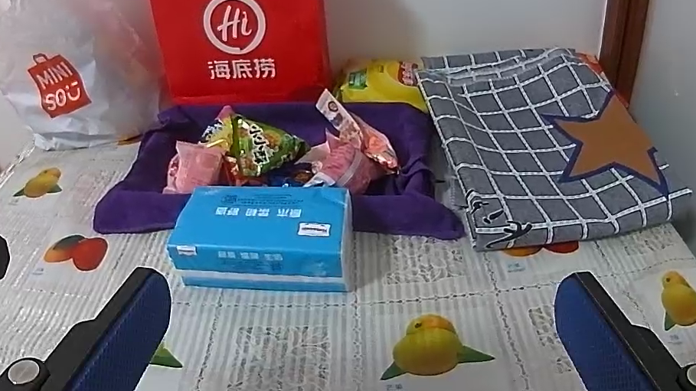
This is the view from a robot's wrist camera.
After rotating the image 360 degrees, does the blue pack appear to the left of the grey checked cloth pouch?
yes
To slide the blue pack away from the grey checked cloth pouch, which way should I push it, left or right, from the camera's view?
left
